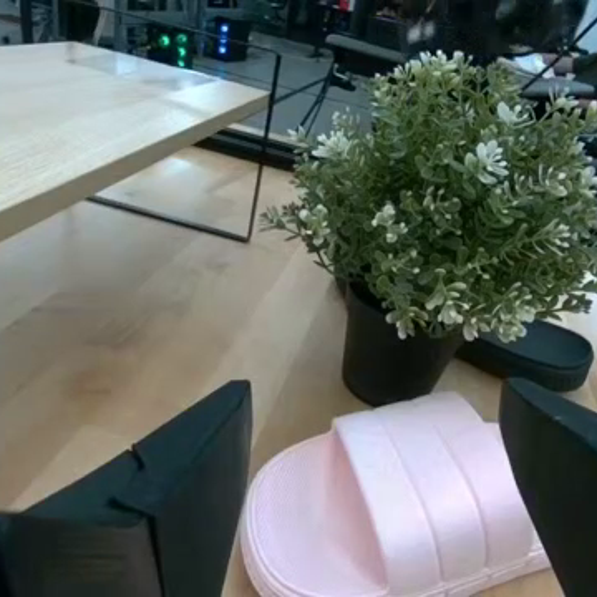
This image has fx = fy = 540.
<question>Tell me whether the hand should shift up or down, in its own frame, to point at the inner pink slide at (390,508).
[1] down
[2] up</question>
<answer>1</answer>
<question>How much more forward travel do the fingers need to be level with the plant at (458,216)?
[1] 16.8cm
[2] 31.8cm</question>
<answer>1</answer>
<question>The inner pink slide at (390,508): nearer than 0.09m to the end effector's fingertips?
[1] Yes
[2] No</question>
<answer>2</answer>
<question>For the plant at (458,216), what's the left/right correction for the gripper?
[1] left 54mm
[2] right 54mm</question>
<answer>2</answer>
